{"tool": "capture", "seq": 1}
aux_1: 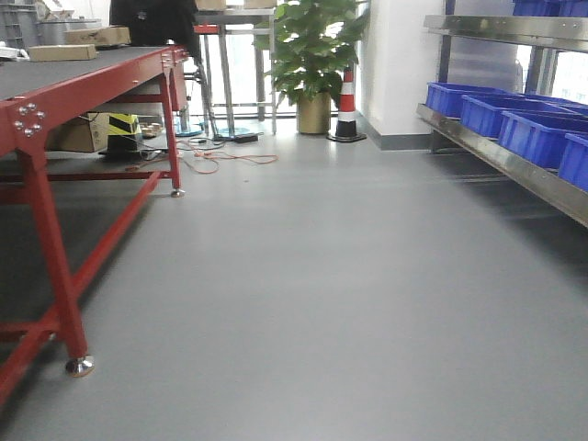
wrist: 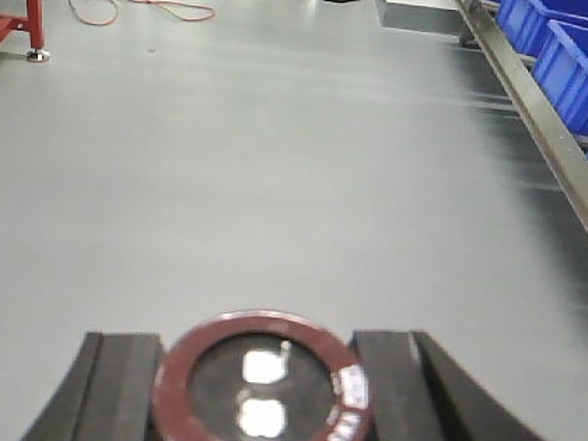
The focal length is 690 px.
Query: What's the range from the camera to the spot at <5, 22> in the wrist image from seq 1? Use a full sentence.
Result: The estimated depth of the spot at <5, 22> in the wrist image from seq 1 from the camera is 7.7 feet.
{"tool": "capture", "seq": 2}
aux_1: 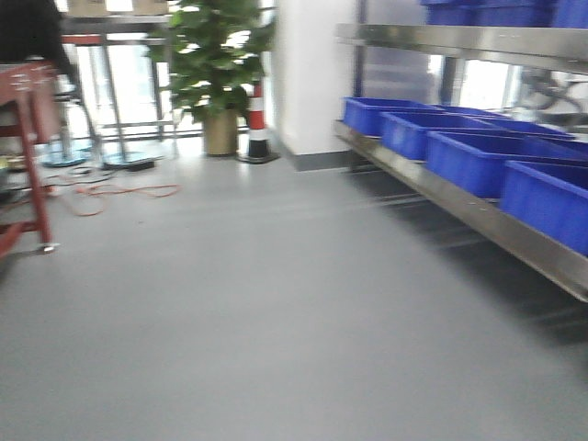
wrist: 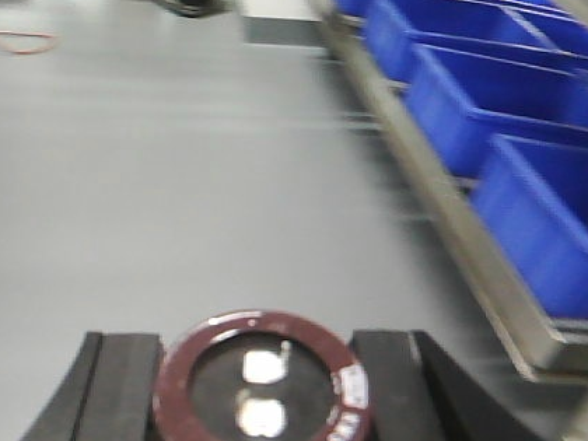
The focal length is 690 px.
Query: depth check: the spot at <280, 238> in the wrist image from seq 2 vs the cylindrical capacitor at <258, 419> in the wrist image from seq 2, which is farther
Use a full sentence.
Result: In terms of distance to the camera, between the spot at <280, 238> in the wrist image from seq 2 and the cylindrical capacitor at <258, 419> in the wrist image from seq 2 the larger belongs to the spot at <280, 238> in the wrist image from seq 2.
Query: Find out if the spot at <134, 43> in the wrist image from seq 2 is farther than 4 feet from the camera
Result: Yes
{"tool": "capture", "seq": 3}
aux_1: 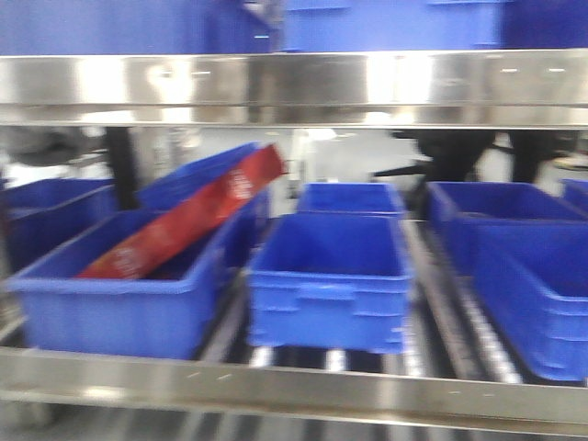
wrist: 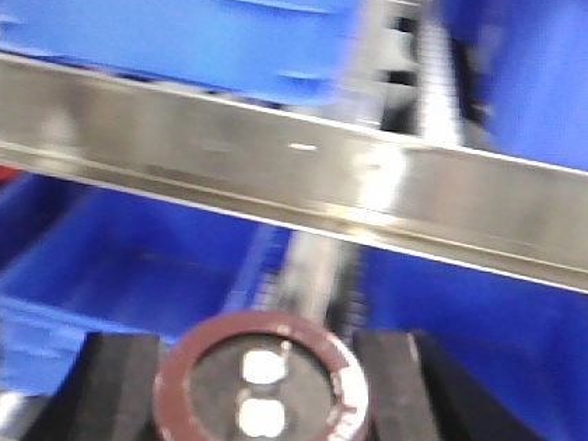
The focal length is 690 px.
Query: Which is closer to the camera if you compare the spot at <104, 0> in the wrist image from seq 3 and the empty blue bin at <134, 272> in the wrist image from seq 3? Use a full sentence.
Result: Looking at the spot at <104, 0> in the wrist image from seq 3 and the empty blue bin at <134, 272> in the wrist image from seq 3, the camera sits closer to the spot at <104, 0> in the wrist image from seq 3.
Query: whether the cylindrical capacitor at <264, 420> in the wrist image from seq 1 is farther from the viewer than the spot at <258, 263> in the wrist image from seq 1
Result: No
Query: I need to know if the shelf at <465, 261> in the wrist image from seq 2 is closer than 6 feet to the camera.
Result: Yes
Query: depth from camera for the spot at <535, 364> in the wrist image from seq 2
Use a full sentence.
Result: In camera coordinates, the spot at <535, 364> in the wrist image from seq 2 has a depth of 4.1 feet.
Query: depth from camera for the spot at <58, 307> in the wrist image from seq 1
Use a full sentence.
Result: The scene depth at the spot at <58, 307> in the wrist image from seq 1 is 5.0 feet.
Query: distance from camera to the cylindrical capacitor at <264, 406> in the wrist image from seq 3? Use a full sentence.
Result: The cylindrical capacitor at <264, 406> in the wrist image from seq 3 lies at roughly 0.3 feet from the camera.
